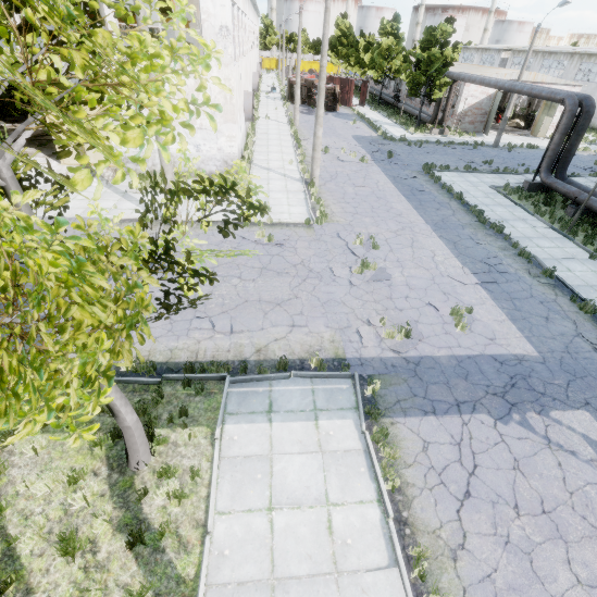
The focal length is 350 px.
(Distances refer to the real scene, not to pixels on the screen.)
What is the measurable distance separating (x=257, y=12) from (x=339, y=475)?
73.4 m

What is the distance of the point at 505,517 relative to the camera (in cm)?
618

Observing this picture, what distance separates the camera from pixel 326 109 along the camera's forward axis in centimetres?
4159

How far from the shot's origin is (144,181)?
18168 millimetres

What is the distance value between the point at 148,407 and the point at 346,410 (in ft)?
14.1

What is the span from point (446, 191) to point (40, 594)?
73.8 feet

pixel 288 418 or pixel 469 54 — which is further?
pixel 469 54

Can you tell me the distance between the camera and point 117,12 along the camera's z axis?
3074 millimetres

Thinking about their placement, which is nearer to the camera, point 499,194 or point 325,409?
point 325,409

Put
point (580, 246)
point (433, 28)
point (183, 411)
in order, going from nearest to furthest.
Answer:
point (183, 411) → point (580, 246) → point (433, 28)

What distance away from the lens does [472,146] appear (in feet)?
102

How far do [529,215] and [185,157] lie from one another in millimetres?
19356

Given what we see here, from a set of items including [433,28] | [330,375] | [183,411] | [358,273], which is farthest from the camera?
[433,28]

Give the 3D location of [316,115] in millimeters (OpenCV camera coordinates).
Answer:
(978, -9324, 17730)

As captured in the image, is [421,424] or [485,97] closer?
[421,424]

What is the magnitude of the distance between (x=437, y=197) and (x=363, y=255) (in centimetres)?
896

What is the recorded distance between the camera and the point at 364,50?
47.9 m

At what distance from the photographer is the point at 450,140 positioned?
32.6 metres

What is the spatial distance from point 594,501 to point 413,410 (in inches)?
141

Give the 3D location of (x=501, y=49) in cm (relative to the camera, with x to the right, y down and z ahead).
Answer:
(3664, -4474, 6123)

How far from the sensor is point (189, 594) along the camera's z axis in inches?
204

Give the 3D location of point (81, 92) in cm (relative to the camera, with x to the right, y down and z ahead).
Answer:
(-203, -192, 333)

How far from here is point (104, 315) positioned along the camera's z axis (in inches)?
110
